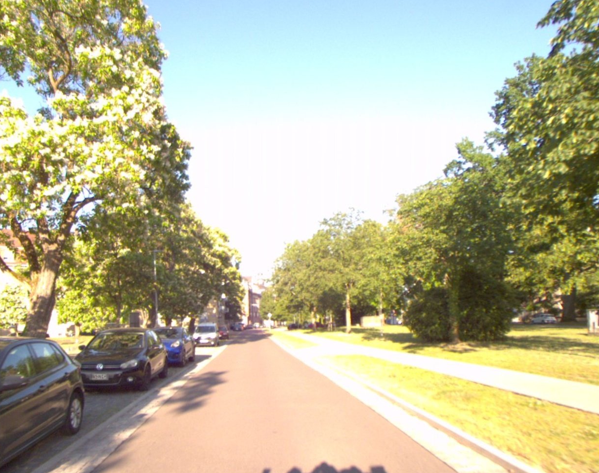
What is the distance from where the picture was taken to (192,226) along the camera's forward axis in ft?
129

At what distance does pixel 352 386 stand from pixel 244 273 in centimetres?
5587

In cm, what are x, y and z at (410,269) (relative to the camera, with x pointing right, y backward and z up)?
(419, -1773, -134)

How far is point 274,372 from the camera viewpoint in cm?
1367

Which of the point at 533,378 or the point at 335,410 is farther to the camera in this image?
the point at 533,378

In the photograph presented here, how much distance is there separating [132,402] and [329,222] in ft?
104

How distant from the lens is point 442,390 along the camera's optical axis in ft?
30.0

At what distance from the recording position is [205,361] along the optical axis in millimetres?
18772

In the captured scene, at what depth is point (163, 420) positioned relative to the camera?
705cm

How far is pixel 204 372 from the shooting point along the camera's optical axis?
14.4 m

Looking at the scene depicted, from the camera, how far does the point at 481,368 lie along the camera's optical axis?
12.5 m

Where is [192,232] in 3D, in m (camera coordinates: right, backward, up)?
(-9.78, -40.21, 0.33)

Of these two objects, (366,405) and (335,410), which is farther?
(366,405)

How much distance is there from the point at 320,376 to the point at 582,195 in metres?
7.52

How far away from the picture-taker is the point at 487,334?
66.7ft

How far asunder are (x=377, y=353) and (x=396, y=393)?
10613mm

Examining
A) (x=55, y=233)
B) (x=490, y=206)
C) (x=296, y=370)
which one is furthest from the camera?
(x=55, y=233)

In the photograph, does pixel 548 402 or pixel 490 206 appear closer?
pixel 548 402

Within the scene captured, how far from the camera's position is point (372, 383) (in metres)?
10.4

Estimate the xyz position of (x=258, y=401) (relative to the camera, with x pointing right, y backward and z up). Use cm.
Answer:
(-84, -858, -333)

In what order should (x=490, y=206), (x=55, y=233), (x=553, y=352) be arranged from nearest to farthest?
(x=553, y=352) → (x=490, y=206) → (x=55, y=233)

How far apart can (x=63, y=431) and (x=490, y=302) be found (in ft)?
60.9

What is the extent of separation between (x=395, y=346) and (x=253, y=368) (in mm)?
9518
